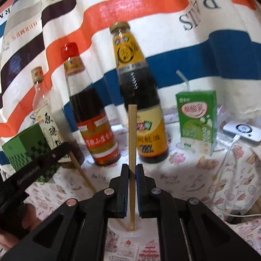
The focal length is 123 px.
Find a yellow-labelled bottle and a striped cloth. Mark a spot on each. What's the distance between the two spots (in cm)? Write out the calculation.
Yellow-labelled bottle: at (139, 96), depth ≈ 16.6 cm
Striped cloth: at (193, 66), depth ≈ 17.4 cm
Gap in the image plane ≈ 12.1 cm
Depth gap = 17.4 - 16.6 = 0.8 cm
Total distance = √(gap in the image plane² + depth gap²) = √(12.1² + 0.8²) = 12.1 cm
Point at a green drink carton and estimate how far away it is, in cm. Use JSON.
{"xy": [197, 118], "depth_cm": 17.7}
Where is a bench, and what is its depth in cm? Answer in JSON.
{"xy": [203, 180], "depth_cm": 19.6}
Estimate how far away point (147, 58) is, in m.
0.180
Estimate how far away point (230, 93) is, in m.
0.112
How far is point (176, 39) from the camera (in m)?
0.157
